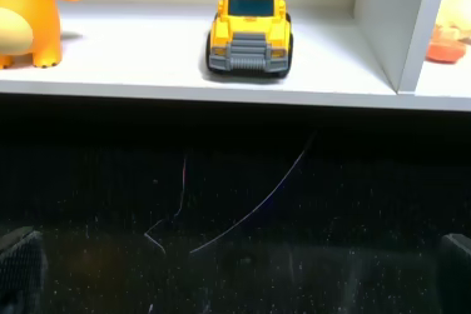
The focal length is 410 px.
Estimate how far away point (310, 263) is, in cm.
28.1
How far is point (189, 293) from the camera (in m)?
0.260
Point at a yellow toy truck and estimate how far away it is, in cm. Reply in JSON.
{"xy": [249, 41], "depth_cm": 28.1}
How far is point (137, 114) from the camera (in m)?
0.444
